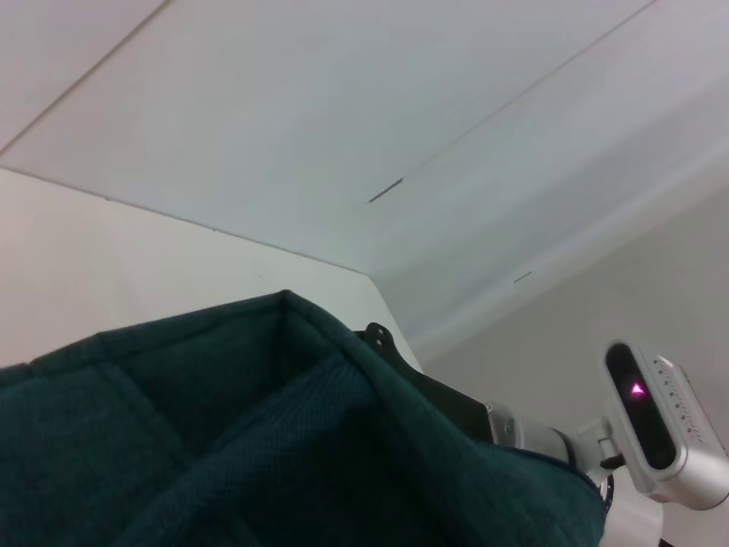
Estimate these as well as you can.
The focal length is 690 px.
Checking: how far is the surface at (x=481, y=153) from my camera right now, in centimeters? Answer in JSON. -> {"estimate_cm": 75}
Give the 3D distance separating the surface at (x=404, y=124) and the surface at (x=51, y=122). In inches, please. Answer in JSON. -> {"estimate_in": 12}
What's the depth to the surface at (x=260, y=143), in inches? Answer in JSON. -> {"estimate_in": 21}
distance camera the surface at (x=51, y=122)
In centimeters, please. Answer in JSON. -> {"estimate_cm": 42}
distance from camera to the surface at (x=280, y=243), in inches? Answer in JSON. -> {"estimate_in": 28}
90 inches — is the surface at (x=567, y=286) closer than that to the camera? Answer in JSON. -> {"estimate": true}
